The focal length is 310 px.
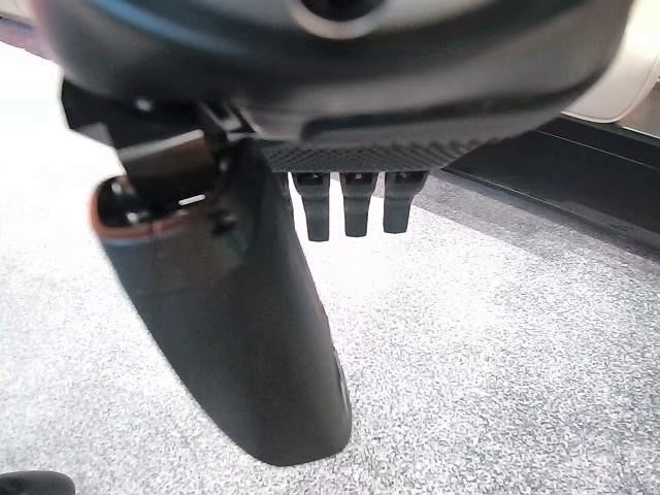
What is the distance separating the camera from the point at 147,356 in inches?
19.60

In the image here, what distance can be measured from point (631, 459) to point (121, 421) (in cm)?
67.6

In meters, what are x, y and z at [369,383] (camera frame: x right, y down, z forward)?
(0.059, 0.181, 0.449)

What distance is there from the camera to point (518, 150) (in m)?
0.639

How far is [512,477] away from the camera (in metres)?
0.378

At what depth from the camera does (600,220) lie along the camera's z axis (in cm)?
59.7

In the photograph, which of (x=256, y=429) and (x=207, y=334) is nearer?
(x=207, y=334)

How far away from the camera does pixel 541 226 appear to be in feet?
2.053

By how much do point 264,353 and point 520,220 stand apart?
0.699 meters

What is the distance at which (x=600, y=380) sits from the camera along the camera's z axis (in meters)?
0.440

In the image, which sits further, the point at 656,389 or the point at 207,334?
the point at 656,389

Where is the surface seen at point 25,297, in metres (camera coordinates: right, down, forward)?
(-0.559, 0.074, 0.572)

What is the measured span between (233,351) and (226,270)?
0.074ft

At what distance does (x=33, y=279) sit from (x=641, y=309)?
1.080 meters

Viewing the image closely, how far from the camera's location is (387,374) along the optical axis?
1.493 feet

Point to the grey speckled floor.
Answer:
(496, 360)

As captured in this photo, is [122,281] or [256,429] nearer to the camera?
[122,281]

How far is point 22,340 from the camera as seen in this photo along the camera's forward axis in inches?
20.43
